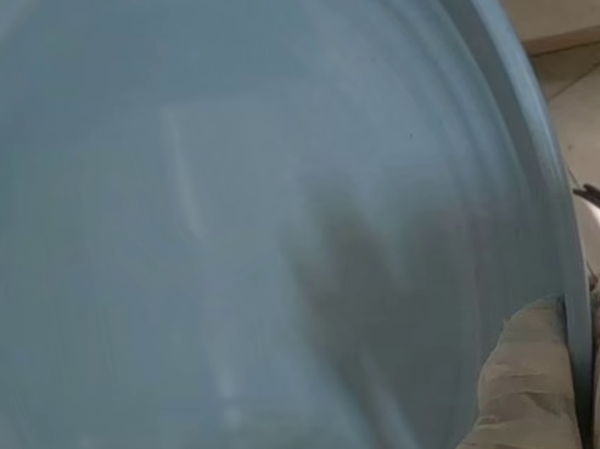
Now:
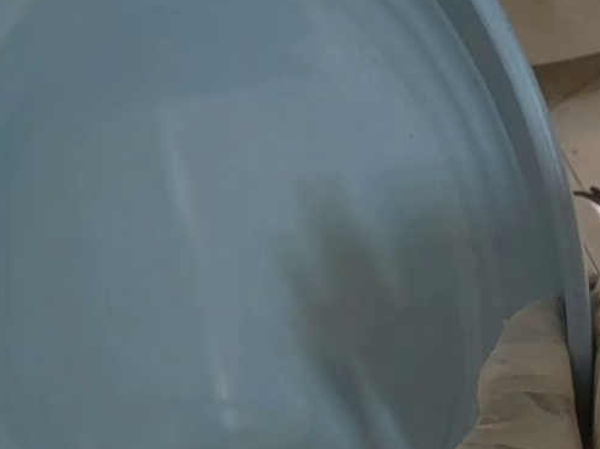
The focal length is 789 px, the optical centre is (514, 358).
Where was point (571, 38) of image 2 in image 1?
[562, 27]
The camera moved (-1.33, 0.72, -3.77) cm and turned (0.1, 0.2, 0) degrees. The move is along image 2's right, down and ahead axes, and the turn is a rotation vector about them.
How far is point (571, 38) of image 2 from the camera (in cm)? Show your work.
Match in image 1: (562, 27)
Lens distortion: small
Without the rotation = (562, 27) rotated by (-0.1, -0.2, 0) degrees = (559, 29)
Disparity in x = 559 - 571 = -12 px
Pixels from centre = 559 - 514 = 45 px
Depth = (focal length × move right - pixels from centre × move ahead) / disparity = (789 × (-1.33) - 45 × (-3.77)) / (-12) = (-1049.37 - (-169.65)) / (-12) = -879.72 / (-12) = 73.3 cm
